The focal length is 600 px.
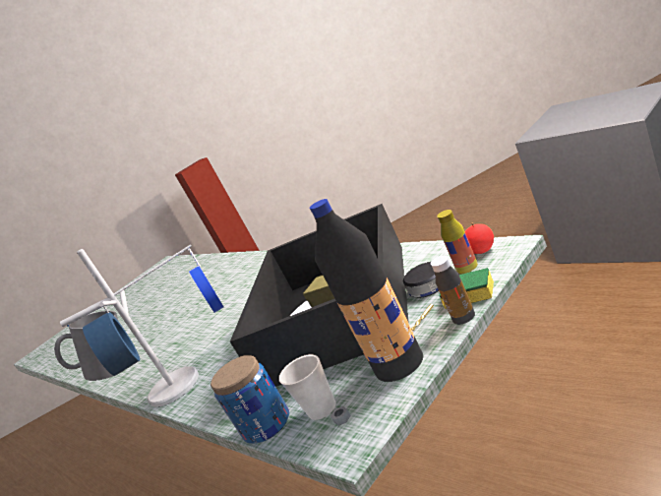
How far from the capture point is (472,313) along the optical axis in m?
1.02

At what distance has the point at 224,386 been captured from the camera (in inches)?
37.36

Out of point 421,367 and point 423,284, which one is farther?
point 423,284

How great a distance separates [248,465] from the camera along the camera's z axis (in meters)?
2.21

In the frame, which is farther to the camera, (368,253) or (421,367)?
(421,367)

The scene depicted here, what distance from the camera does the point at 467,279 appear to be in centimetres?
108.1

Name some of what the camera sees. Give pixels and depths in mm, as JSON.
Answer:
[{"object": "nut", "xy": [340, 415], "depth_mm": 928}, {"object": "bottle", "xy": [456, 243], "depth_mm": 1145}]

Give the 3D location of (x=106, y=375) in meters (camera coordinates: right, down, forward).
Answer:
(-0.439, 0.251, 1.207)

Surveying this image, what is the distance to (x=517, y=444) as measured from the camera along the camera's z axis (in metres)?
1.71

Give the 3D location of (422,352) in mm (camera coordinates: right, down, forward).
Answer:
(154, 176, 997)

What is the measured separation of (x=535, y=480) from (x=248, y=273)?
97.2 centimetres

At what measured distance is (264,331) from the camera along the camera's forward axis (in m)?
1.07

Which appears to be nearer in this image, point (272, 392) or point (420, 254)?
point (272, 392)

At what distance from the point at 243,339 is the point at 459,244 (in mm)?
443

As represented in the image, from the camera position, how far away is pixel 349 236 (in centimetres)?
89.2

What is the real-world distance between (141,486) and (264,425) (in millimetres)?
1707

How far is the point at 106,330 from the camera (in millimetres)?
1050

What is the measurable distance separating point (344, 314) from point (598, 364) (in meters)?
1.24
